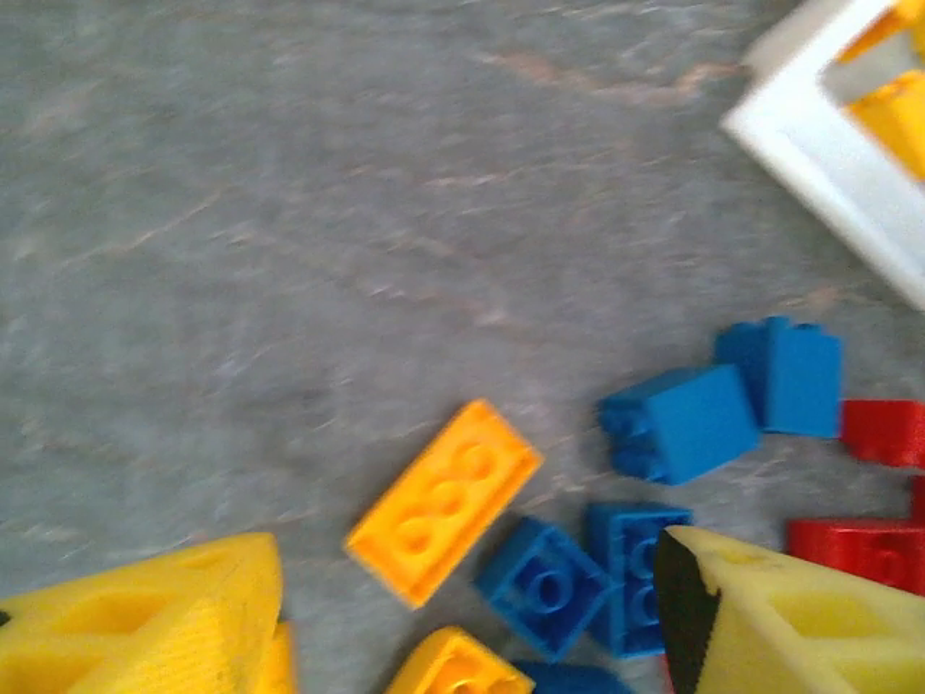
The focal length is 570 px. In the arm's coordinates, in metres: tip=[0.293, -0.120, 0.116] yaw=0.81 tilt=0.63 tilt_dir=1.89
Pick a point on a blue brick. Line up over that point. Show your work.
Blue brick: at (542, 579)
Going straight down, the gripper lands at: (365, 481)
Offset right in the picture ≈ 0.056 m
Offset up in the picture ≈ -0.033 m
Picture right, in the arm's axes = (cos(yaw), sin(yaw)) = (cos(0.81), sin(0.81)) = (0.689, 0.724)
Picture up, in the arm's axes = (-sin(yaw), cos(yaw)) = (-0.724, 0.689)
Move = offset right × picture right + offset up × picture up = 0.056 × (0.689, 0.724) + (-0.033) × (-0.724, 0.689) = (0.062, 0.018) m
Target = tip + move = (0.293, -0.120) + (0.062, 0.018) = (0.355, -0.102) m
Distance to move = √(0.062² + 0.018²) = 0.065 m
Lined up to begin with (within 0.02 m)? 0.065 ≥ 0.02, so no
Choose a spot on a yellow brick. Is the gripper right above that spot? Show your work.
Yellow brick: at (444, 499)
Going straight down, the gripper lands at: (365, 481)
Offset right in the picture ≈ 0.024 m
Offset up in the picture ≈ -0.006 m
Picture right, in the arm's axes = (cos(yaw), sin(yaw)) = (cos(0.81), sin(0.81)) = (0.689, 0.724)
Picture up, in the arm's axes = (-sin(yaw), cos(yaw)) = (-0.724, 0.689)
Move = offset right × picture right + offset up × picture up = 0.024 × (0.689, 0.724) + (-0.006) × (-0.724, 0.689) = (0.021, 0.013) m
Target = tip + move = (0.293, -0.120) + (0.021, 0.013) = (0.314, -0.107) m
Distance to move = √(0.021² + 0.013²) = 0.025 m
Lined up (within 0.02 m)? 0.025 ≥ 0.02, so no
